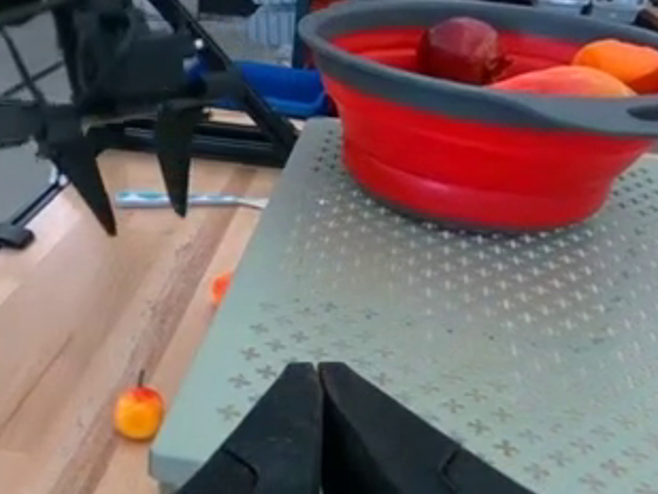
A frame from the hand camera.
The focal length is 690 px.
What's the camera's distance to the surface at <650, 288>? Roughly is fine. 12 in from the camera.
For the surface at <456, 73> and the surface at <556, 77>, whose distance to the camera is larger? The surface at <456, 73>, it's more distant.
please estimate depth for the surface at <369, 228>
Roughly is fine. It's 13 in away.
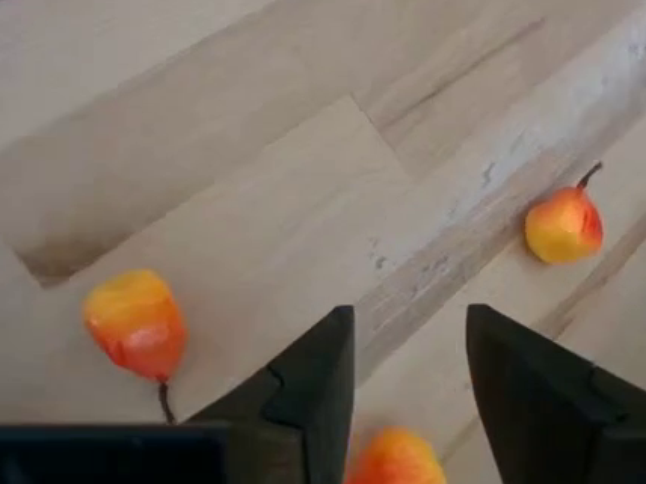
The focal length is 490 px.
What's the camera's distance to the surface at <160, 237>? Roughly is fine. 7 in from the camera.
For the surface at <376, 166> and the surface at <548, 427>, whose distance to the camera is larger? The surface at <376, 166>, it's more distant.
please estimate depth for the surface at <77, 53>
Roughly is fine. It's 7 in away.
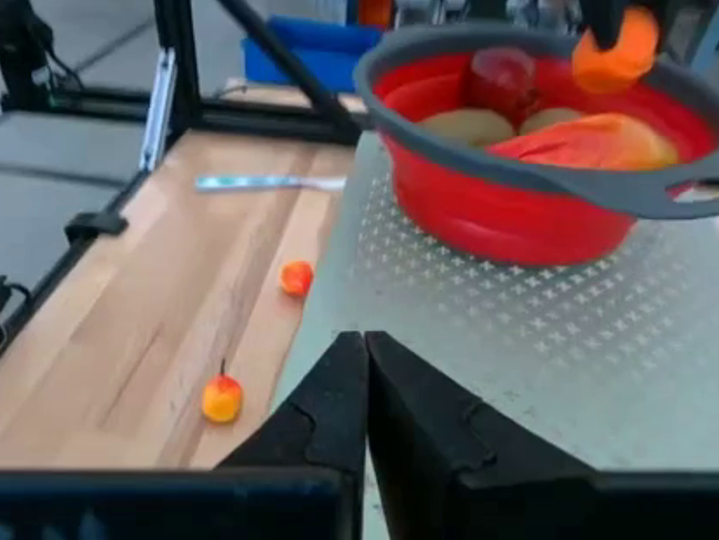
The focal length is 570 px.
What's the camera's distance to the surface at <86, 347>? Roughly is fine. 17 in from the camera.
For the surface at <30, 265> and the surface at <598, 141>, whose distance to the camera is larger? The surface at <30, 265>, it's more distant.
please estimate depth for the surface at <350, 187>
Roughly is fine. It's 14 in away.
